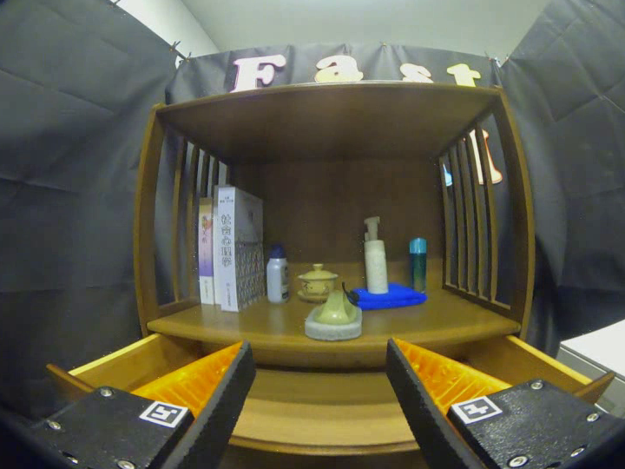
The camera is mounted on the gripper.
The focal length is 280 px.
Question: In this picture, how far from the camera is the small white bottle located at (x=277, y=273)?
Answer: Roughly 53.8 centimeters

Question: I'd like the distance from the camera to point (x=297, y=397).
Answer: Roughly 34.6 centimeters

Question: As seen in the photo, which lies farther from the camera: the countertop located at (x=430, y=326) or the small yellow lidded pot located at (x=317, y=280)?
Answer: The small yellow lidded pot

Question: I'd like the distance from the camera to the white pump bottle located at (x=374, y=256).
Answer: Roughly 57.4 centimeters

Question: How far does the folded blue cloth located at (x=391, y=298) lie from the point of view of this shot?
Answer: Roughly 49.3 centimeters

